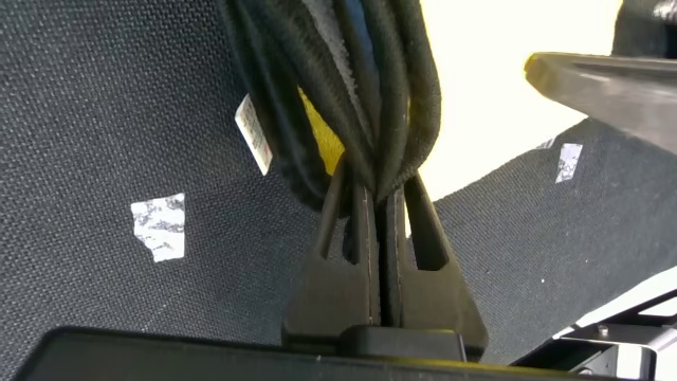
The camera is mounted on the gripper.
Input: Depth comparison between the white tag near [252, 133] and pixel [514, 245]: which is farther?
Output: pixel [514, 245]
